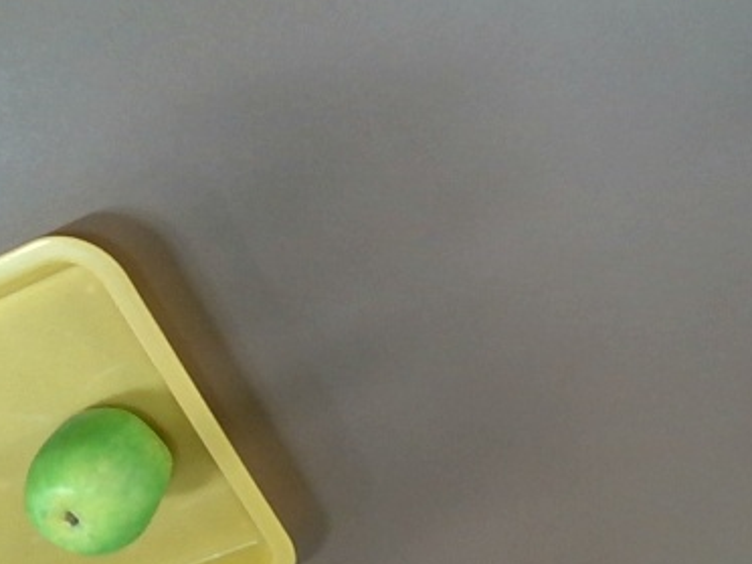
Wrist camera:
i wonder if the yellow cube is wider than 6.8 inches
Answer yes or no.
I'd need a view that shows the yellow cube, and this one doesn't.
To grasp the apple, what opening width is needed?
About 2.9 inches, judging by the image.
